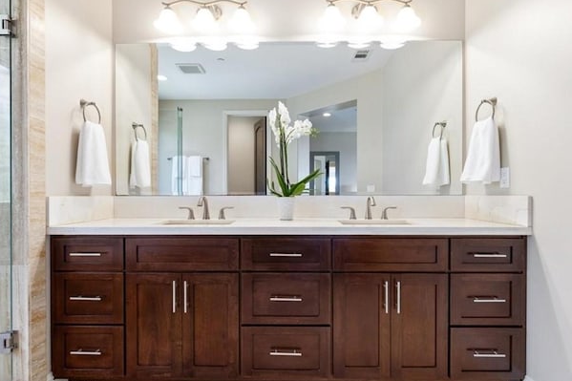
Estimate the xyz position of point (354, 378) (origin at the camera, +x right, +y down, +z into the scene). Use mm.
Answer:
(352, 963, 1804)

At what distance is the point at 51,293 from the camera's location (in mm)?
1846

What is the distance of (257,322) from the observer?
182cm

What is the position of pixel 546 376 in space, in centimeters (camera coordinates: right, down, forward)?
(124, 89, 167)

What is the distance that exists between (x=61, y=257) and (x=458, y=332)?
81.7 inches

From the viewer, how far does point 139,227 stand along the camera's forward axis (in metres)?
1.83

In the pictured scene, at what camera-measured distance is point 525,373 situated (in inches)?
70.3

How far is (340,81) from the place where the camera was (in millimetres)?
2484

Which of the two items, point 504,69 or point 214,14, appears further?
point 214,14

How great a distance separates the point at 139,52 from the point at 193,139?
693mm

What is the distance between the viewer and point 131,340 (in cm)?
183

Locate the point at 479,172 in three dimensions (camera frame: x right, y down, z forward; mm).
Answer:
(1139, -106, 2076)

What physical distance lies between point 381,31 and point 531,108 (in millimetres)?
1072

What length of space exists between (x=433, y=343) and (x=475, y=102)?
1524 millimetres

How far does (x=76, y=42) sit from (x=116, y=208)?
1060mm

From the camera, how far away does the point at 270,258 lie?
1.83 metres

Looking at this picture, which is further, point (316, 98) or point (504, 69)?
point (316, 98)

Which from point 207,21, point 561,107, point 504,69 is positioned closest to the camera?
point 561,107

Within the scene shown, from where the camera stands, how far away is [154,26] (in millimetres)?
2463

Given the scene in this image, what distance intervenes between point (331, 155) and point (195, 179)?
0.97 m

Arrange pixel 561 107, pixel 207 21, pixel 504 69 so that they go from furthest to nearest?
pixel 207 21 → pixel 504 69 → pixel 561 107

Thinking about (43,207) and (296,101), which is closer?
(43,207)

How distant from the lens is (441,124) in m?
2.42
